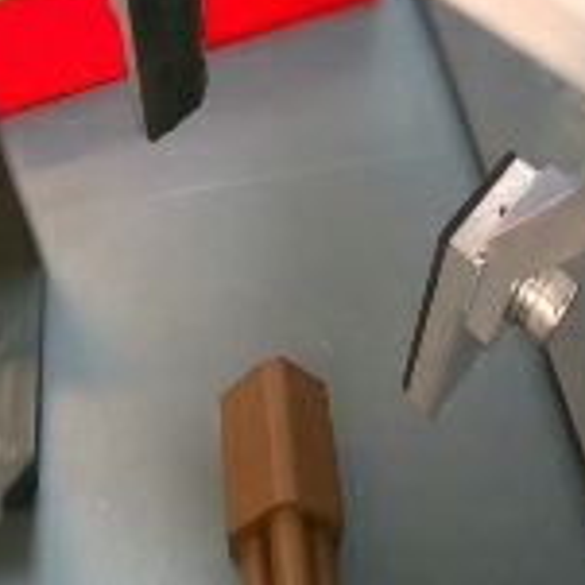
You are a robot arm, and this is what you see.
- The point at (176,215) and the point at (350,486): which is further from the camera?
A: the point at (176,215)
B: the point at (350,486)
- A
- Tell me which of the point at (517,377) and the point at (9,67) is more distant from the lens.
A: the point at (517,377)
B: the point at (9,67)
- B
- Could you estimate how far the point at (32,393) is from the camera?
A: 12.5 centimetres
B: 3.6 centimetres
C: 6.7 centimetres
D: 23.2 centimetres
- D
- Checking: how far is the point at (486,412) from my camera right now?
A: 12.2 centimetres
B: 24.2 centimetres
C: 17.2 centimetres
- B
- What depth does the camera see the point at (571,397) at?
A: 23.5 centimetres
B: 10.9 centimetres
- A
